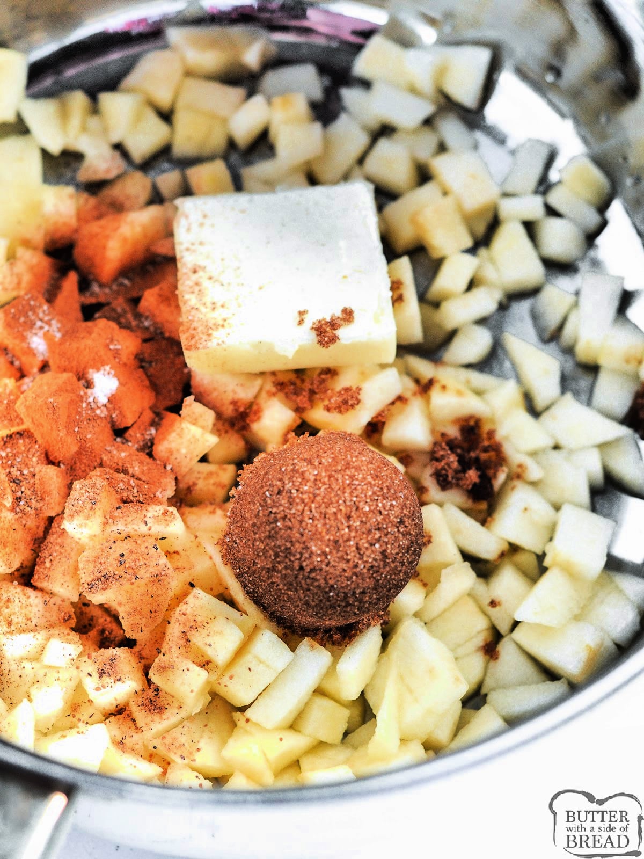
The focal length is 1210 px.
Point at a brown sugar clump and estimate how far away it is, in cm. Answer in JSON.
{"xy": [323, 533], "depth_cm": 19.6}
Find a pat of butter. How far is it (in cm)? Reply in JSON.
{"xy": [283, 280], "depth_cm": 22.6}
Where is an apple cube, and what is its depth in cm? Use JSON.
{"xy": [566, 648], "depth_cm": 21.6}
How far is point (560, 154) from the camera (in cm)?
25.7
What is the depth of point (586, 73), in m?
0.242
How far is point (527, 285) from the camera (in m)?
0.253
